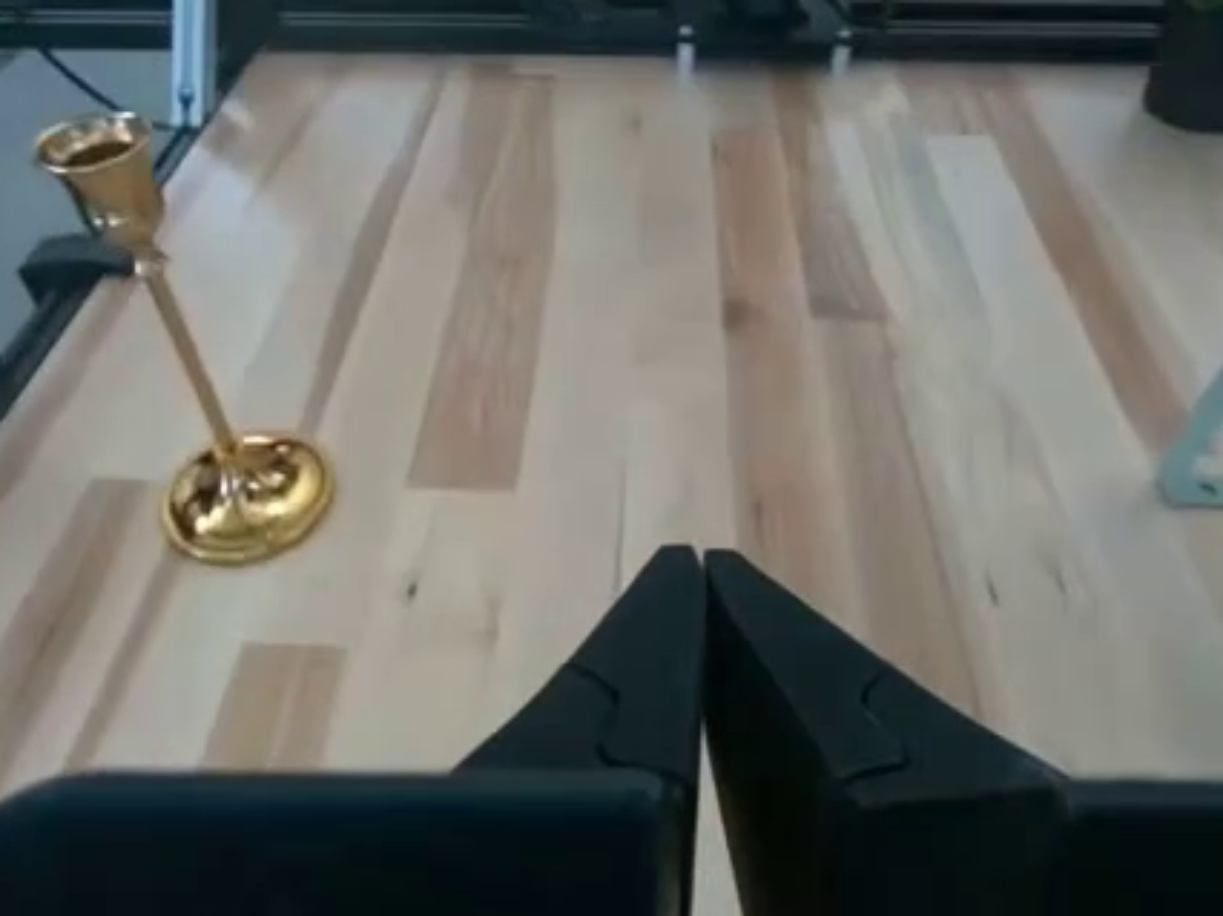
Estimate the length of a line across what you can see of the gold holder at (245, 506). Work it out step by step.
Physical size ≈ 16.3 cm
Edges: (115, 114), (269, 559)
Size in pixels = √((269 - 115)² + (559 - 114)²) = 471 px
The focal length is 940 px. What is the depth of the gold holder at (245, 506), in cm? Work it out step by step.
Depth = focal length · physical size / size in pixels = 940 · 16.3 / 471 = 32.5 cm
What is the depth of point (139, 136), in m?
0.263
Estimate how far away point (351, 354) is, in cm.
42.8
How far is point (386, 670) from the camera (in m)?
0.315
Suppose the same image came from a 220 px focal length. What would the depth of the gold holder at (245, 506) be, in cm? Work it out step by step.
Depth = focal length · physical size / size in pixels = 220 · 16.3 / 471 = 7.6 cm
